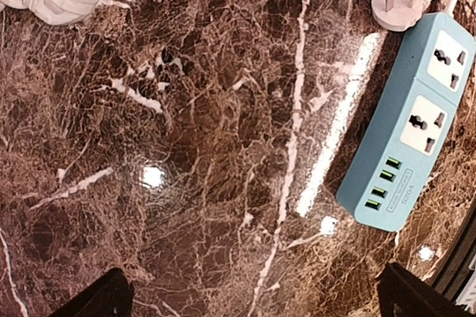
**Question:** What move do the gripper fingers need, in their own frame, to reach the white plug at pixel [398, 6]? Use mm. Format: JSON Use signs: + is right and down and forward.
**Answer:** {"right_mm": 93, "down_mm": -90, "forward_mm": 124}

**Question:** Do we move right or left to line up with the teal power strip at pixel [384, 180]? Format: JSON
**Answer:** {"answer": "right"}

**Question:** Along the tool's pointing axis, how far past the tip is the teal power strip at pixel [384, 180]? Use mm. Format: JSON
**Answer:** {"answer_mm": 93}

